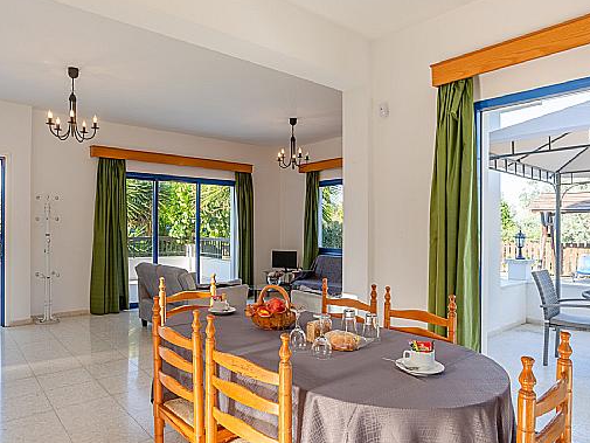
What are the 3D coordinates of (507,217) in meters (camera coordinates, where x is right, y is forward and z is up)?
(1.95, 4.23, 0.03)

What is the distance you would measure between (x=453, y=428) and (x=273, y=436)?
689 mm

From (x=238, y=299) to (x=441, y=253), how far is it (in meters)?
2.55

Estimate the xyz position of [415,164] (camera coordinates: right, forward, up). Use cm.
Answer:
(93, 353, 44)

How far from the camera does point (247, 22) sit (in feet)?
9.42

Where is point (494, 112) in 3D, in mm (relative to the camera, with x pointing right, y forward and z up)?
(1436, 3326, 784)

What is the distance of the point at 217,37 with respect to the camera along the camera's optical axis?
2.79 m

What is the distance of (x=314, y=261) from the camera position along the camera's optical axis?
820 cm

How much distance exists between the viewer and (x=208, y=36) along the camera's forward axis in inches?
109

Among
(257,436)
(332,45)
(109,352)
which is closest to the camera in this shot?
(257,436)

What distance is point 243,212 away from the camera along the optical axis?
8.61 metres

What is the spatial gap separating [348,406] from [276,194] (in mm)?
7915

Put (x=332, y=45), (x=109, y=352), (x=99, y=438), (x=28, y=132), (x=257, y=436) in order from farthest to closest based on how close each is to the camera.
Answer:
(x=28, y=132)
(x=109, y=352)
(x=332, y=45)
(x=99, y=438)
(x=257, y=436)

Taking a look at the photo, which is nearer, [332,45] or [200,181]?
[332,45]

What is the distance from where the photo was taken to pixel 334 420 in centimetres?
148

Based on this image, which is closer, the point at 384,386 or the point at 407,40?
the point at 384,386

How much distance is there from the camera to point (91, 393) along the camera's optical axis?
351 cm

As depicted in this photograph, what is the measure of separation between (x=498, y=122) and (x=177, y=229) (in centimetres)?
579

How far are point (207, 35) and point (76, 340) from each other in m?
4.01

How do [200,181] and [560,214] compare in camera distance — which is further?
[200,181]

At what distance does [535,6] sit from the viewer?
2.89 m

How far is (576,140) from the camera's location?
12.0 feet

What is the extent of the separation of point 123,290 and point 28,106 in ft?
9.75
